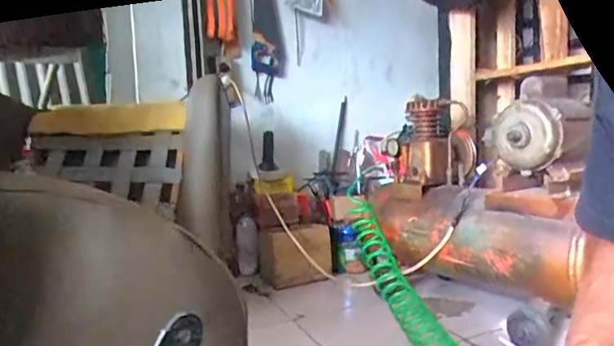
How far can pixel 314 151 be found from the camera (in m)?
2.079

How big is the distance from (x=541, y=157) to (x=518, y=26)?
748mm

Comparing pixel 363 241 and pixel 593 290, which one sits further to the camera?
pixel 363 241

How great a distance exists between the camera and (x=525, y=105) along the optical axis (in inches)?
39.25

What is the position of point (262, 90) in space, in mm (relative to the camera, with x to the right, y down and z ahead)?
(-170, -313, 1858)

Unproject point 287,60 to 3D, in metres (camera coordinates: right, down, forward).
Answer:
(-0.077, -0.449, 1.947)

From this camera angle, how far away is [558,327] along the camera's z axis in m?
1.018

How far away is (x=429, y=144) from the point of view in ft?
4.391

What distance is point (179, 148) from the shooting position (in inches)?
54.64

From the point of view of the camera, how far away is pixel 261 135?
1.777 metres

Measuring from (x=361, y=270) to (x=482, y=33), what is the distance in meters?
0.832

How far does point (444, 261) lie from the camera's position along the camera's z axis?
116.7cm

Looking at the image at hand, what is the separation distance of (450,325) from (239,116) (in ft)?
3.134

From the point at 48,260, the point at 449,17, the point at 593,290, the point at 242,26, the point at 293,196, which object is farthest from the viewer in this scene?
the point at 242,26

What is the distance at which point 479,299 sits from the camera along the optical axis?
4.171ft

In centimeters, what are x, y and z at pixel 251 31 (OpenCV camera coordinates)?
(-22.6, -58.1, 200.1)

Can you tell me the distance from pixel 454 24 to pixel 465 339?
93.9cm

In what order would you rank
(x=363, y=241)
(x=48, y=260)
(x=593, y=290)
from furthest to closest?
1. (x=363, y=241)
2. (x=593, y=290)
3. (x=48, y=260)

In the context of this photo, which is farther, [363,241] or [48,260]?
[363,241]

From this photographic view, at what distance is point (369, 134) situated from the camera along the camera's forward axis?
208.4 centimetres

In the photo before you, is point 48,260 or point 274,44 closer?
point 48,260

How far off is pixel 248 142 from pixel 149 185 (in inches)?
19.77

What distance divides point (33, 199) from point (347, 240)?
4.421 feet
